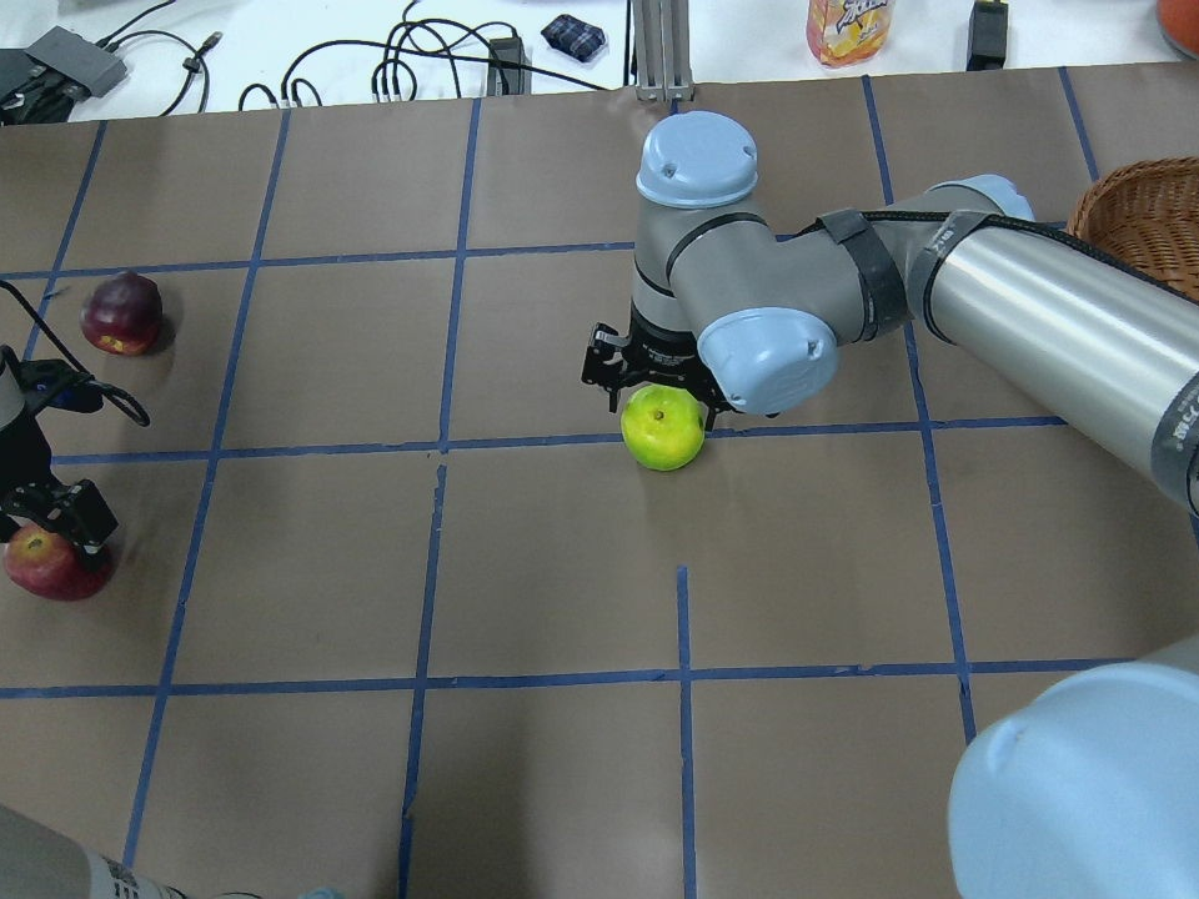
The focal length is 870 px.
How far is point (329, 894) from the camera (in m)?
0.549
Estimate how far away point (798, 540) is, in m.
0.832
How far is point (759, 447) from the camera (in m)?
0.871
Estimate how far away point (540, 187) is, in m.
1.030
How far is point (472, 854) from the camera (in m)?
0.737
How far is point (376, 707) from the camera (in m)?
0.791
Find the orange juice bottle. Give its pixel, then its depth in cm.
(841, 33), 114.6 cm
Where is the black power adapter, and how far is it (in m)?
(988, 21), 1.180 m
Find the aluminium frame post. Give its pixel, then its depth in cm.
(662, 46), 99.5 cm
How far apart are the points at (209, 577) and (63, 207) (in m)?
0.543
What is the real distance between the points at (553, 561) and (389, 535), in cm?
16.9
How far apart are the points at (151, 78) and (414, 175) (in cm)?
52.2
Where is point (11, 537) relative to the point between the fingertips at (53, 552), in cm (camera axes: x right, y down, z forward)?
-4.1, -1.4, 0.2
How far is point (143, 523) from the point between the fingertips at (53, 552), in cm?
7.8
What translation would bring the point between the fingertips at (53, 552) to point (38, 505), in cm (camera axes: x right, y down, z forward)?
3.2, -4.9, -6.4
